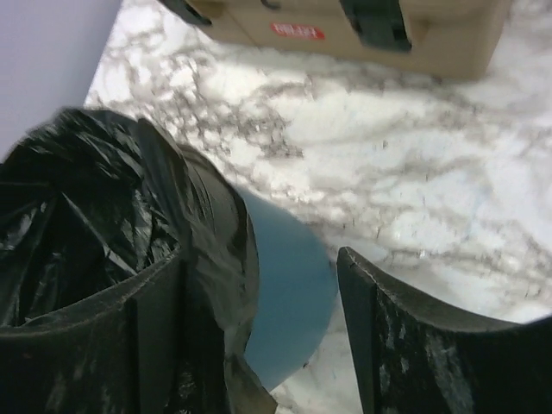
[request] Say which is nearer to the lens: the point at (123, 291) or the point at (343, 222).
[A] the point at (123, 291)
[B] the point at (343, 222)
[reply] [A] the point at (123, 291)
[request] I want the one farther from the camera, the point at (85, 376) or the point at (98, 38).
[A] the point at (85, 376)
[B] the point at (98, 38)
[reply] [B] the point at (98, 38)
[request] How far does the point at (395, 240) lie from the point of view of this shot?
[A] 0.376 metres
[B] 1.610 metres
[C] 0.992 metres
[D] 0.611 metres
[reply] [A] 0.376 metres
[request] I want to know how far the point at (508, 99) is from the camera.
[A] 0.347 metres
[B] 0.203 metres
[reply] [A] 0.347 metres
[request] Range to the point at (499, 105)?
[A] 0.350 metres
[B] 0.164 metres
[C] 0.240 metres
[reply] [A] 0.350 metres
